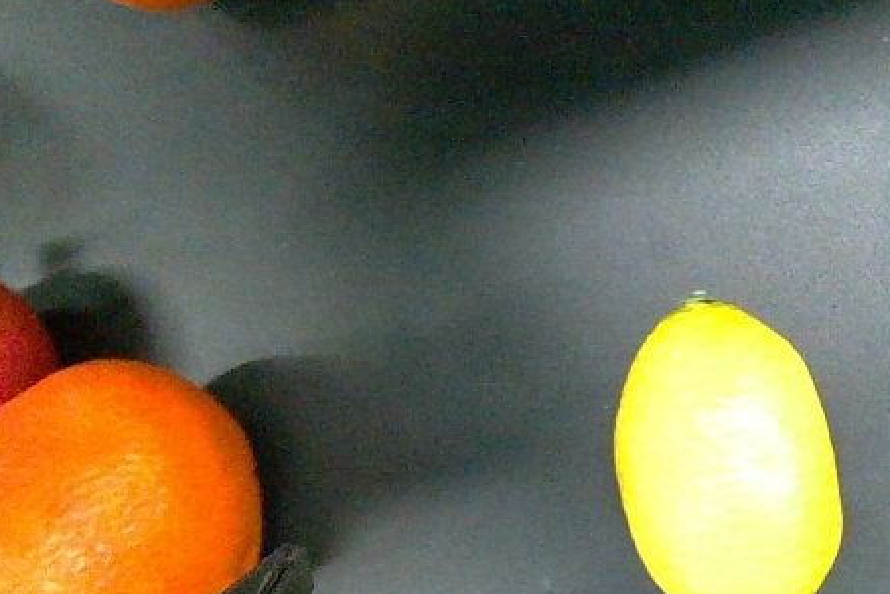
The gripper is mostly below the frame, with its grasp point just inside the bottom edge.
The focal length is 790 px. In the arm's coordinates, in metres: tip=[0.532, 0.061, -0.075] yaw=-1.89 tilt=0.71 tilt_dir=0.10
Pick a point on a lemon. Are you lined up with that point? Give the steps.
Lemon: at (731, 464)
Where the gripper would land if it went straight down: (710, 540)
Gap right in the picture: about 0.005 m
Gap up in the picture: about 0.017 m
Picture right, in the arm's axes = (cos(yaw), sin(yaw)) = (cos(-1.89), sin(-1.89)) = (-0.314, -0.949)
Picture up, in the arm's axes = (-sin(yaw), cos(yaw)) = (0.949, -0.314)
Move = gap right * picture right + gap up * picture up = 0.005 * (-0.314, -0.949) + 0.017 * (0.949, -0.314) = (0.015, -0.010) m
New position = tip + move = (0.532, 0.061) + (0.015, -0.010) = (0.547, 0.051) m
Length of the move = sqrt(0.015^2 + (-0.010)^2) = 0.018 m
Lined up (within 0.02 m)? 0.018 < 0.02, so yes
